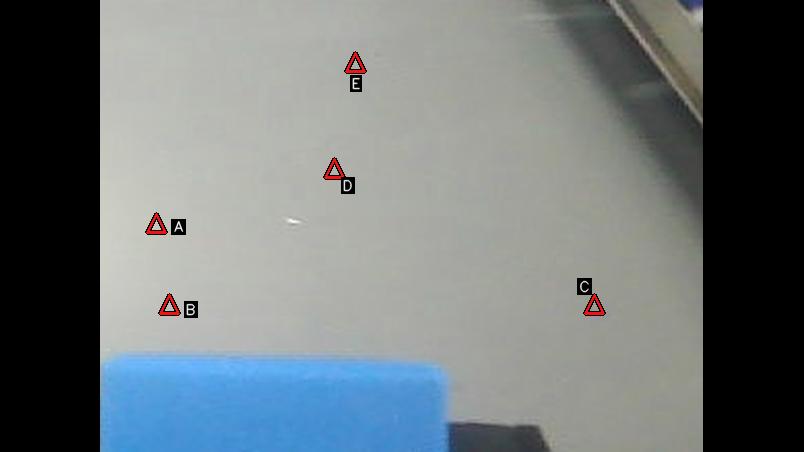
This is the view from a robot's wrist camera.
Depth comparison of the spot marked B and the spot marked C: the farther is the spot marked C.
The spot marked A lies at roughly 4.4 feet from the camera.
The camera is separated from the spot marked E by 5.3 feet.
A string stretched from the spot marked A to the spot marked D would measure 1.0 feet.
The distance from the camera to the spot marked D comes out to 4.9 feet.
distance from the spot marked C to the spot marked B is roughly 2.1 feet
